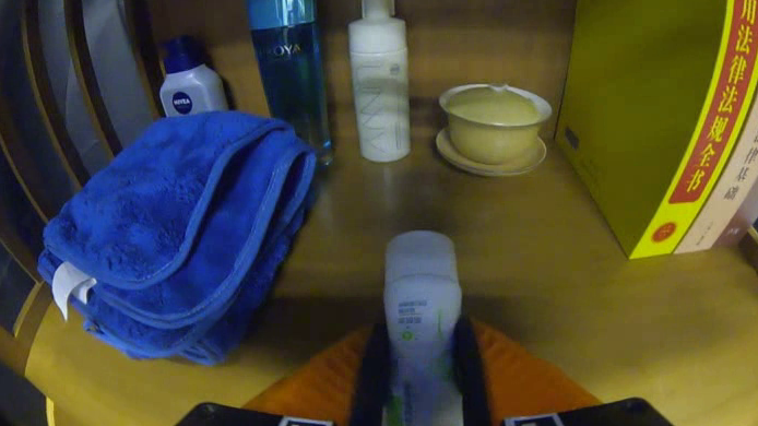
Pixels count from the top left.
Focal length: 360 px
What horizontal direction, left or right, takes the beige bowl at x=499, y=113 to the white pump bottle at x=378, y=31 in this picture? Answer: Left
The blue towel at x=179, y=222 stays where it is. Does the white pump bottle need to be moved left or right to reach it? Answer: Left
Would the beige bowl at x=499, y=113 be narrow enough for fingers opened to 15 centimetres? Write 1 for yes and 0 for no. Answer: 1
